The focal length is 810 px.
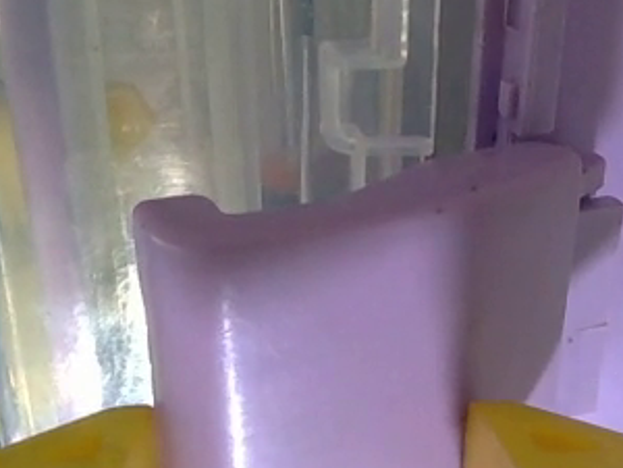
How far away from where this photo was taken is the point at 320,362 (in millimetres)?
82

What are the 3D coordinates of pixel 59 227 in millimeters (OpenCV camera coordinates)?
(-33, -1, 105)

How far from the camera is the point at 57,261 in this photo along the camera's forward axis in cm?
10.7

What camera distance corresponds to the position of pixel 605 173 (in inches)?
4.02

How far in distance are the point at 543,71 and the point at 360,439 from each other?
0.045 m

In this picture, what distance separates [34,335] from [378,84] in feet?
0.191

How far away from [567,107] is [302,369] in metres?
0.045

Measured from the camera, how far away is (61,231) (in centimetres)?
10.6

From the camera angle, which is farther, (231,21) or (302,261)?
(231,21)

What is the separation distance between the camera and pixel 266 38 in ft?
0.317

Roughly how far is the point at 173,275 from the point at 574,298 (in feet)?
0.178

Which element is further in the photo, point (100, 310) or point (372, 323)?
point (100, 310)

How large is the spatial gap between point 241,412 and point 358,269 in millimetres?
18

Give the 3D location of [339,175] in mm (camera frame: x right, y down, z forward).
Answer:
(4, -7, 103)

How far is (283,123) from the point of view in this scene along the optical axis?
101 millimetres

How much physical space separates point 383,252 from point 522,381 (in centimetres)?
3.1

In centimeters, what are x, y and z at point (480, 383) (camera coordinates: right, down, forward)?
(1.9, 1.6, 9.3)

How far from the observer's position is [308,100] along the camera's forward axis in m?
0.099

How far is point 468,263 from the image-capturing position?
84mm

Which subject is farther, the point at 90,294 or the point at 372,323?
the point at 90,294

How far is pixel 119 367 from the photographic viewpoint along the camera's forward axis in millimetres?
114
